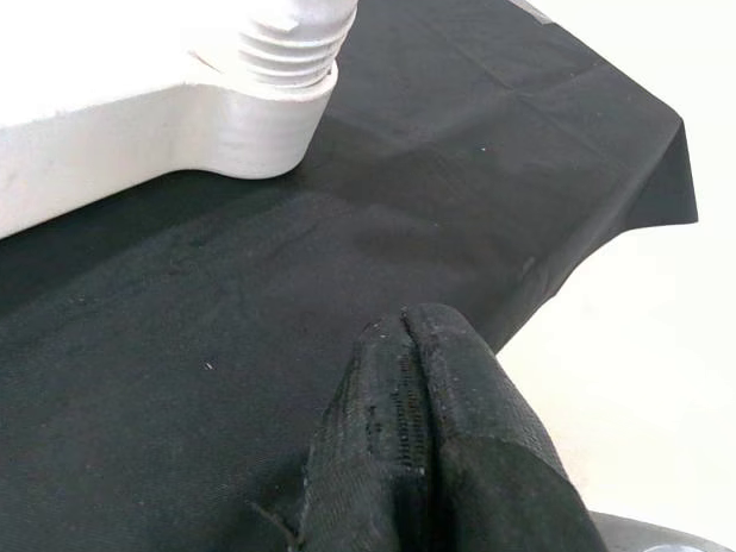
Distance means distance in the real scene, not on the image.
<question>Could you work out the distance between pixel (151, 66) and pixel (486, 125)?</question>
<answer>7.6 in</answer>
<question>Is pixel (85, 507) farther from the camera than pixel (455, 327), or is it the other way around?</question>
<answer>pixel (85, 507)</answer>
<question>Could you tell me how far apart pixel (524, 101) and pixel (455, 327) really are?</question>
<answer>11.2 in</answer>
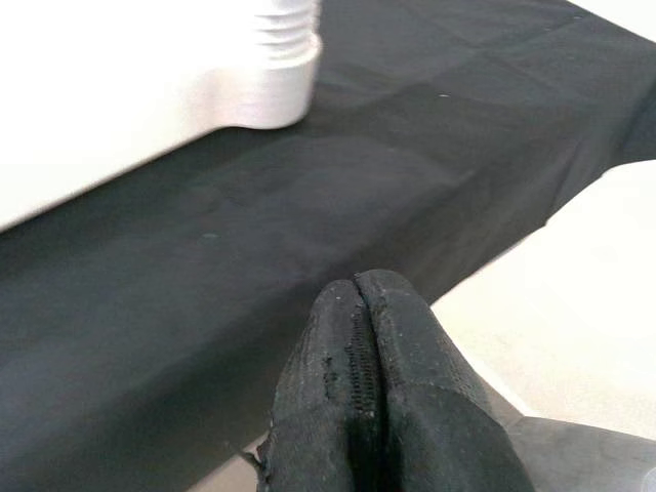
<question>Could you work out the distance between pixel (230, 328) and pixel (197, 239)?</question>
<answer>1.8 in</answer>
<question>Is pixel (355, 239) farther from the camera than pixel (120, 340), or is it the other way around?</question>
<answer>pixel (355, 239)</answer>
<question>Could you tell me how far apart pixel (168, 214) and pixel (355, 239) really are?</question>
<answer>3.3 in</answer>
